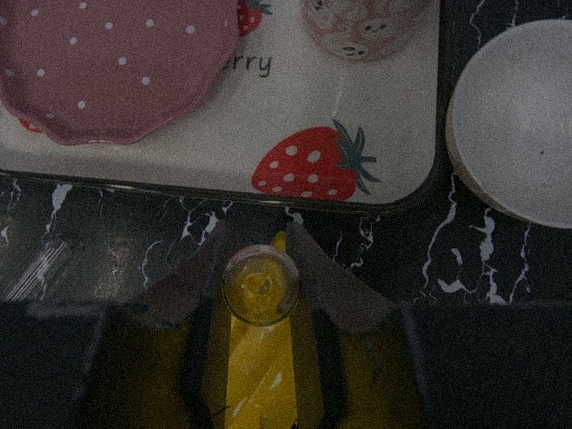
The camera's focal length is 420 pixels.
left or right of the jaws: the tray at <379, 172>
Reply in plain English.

The answer is right.

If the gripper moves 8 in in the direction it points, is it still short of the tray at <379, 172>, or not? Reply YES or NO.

NO.

